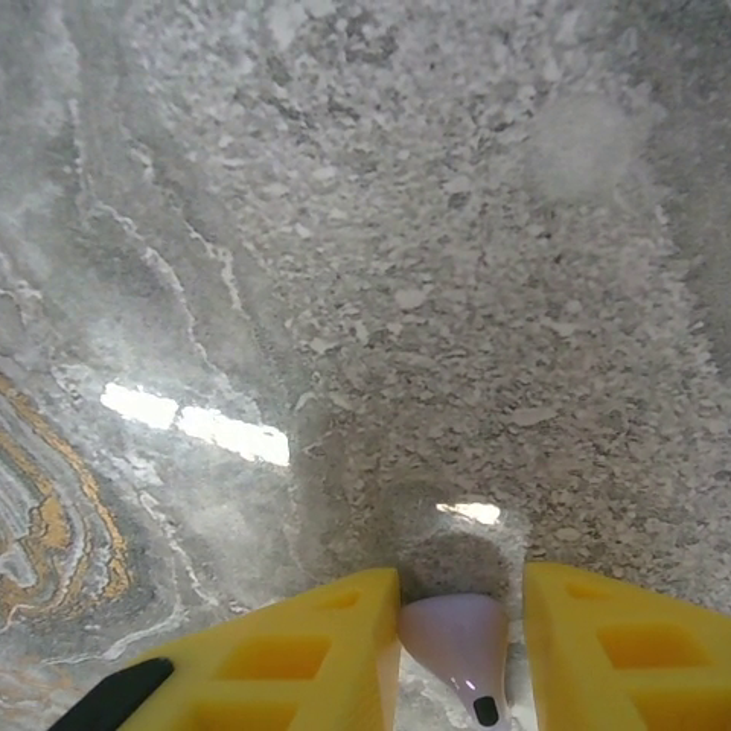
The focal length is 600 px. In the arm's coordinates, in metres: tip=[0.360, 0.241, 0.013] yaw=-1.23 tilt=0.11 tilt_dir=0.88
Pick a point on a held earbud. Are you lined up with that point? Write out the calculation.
Held earbud: pixel (457, 640)
Where the gripper would land: (462, 591)
Error right in the image ~ -0.001 m
Error up in the image ~ -0.003 m
Image right, in the arm's axes = (cos(yaw), sin(yaw)) = (cos(-1.23), sin(-1.23)) = (0.334, -0.942)
Image up, in the arm's axes = (-sin(yaw), cos(yaw)) = (0.942, 0.334)
Move = error right * image right + error up * image up = -0.001 * (0.334, -0.942) + (-0.003) * (0.942, 0.334) = (-0.003, 0.000) m
New position = tip + move = (0.360, 0.241) + (-0.003, 0.000) = (0.357, 0.241) m
Distance to move = sqrt((-0.003)**2 + 0.000**2) = 0.003 m
Lined up (within 0.02 m)? 0.003 < 0.02, so yes
